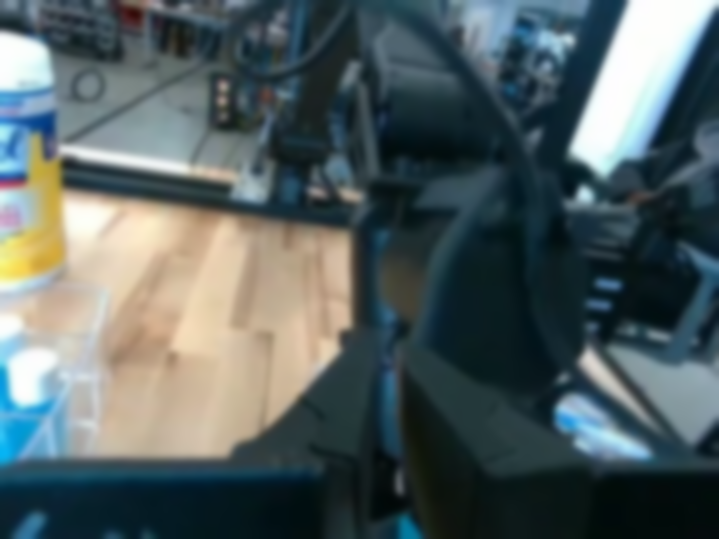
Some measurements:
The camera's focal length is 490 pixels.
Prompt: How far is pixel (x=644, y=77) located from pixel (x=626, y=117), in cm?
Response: 29.3 centimeters

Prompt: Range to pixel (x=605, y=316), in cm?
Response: 83.3 centimeters

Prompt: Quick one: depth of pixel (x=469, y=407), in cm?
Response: 7.2 centimeters

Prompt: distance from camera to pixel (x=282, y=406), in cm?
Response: 38.1 centimeters

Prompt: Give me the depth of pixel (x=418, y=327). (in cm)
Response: 16.1 centimeters

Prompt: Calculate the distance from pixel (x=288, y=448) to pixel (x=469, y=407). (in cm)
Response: 2.8 centimeters

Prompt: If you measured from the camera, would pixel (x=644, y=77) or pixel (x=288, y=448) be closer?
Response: pixel (x=288, y=448)

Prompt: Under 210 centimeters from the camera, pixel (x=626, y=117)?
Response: nope

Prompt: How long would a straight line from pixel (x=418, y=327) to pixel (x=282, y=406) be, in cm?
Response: 25.2 centimeters

